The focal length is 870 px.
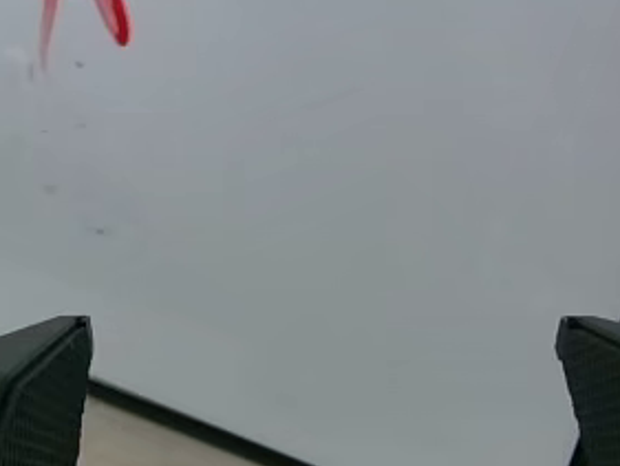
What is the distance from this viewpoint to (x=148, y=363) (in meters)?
0.223

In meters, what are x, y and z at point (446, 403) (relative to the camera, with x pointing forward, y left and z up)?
(0.198, -0.030, -0.038)

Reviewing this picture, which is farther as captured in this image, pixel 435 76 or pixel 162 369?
pixel 162 369

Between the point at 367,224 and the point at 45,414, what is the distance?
120 millimetres

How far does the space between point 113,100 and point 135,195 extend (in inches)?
0.92

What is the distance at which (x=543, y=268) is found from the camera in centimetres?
18.2

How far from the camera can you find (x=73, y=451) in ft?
0.305

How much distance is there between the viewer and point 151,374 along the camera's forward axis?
0.734 ft

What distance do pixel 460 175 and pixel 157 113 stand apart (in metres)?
0.071

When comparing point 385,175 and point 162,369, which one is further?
point 162,369

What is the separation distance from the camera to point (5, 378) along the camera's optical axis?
75mm

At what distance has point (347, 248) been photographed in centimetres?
19.6

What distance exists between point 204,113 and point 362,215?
43mm

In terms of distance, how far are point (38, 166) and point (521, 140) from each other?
11.9 cm

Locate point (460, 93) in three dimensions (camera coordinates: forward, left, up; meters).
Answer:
(0.179, -0.030, 0.028)

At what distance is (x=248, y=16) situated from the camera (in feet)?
0.625

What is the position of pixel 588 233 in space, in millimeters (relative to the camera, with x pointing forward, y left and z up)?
(178, -55, 0)

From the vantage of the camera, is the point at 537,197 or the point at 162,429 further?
the point at 162,429

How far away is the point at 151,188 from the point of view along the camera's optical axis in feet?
0.685

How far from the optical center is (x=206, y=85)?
19.8 cm

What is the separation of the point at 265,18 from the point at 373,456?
0.104m
